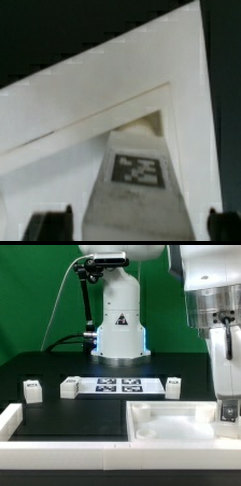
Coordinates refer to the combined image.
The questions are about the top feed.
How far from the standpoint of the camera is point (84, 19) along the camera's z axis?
0.463 ft

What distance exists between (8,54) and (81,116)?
0.066 metres

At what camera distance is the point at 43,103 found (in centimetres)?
12.0

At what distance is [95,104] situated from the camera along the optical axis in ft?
0.389

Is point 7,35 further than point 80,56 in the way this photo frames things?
Yes

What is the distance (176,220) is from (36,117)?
0.292 feet

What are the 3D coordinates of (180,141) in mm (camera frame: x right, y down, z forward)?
(34, 7, 118)

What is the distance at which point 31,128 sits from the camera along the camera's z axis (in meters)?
0.122

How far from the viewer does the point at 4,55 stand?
0.147m

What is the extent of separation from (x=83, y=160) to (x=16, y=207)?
0.053m

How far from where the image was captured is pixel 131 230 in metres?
0.058

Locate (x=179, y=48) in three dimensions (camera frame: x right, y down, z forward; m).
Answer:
(0.032, -0.022, 0.113)

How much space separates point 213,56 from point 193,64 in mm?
34

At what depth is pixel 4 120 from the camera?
0.122 meters

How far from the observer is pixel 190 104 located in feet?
0.378

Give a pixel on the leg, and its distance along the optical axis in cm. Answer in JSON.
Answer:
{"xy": [140, 181], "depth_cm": 7.9}

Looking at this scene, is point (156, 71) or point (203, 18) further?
point (203, 18)

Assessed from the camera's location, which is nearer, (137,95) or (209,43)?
(137,95)
